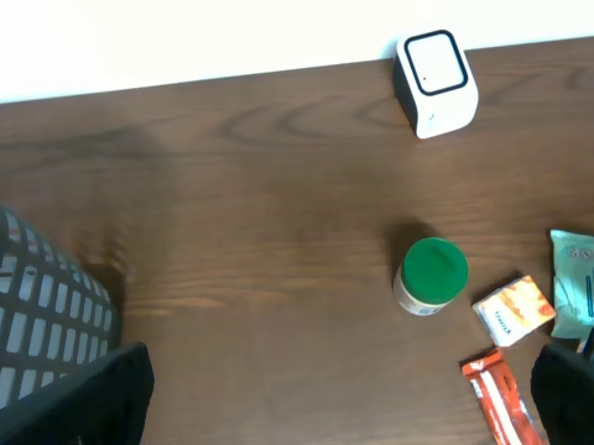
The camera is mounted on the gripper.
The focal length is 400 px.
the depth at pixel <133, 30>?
Around 0.556 m
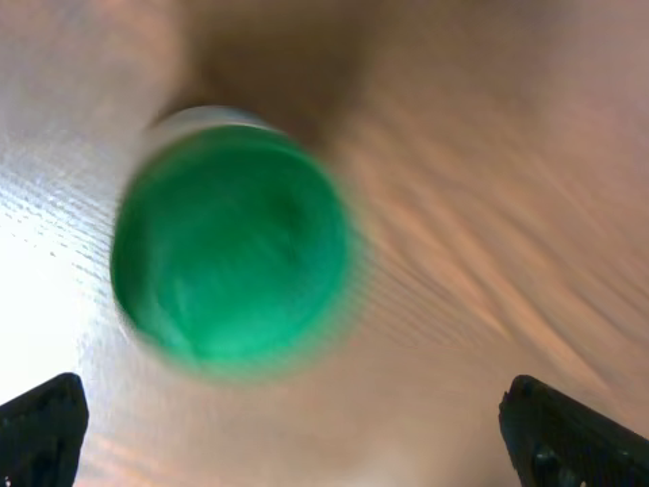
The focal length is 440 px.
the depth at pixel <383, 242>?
Around 0.228 m
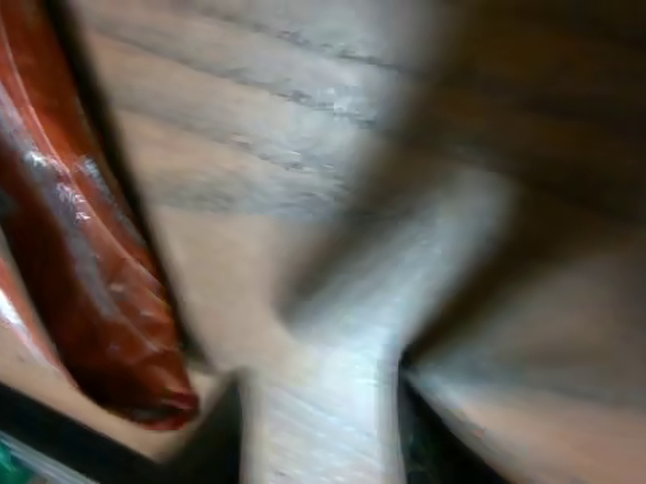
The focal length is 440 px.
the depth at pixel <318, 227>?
Around 0.078 m
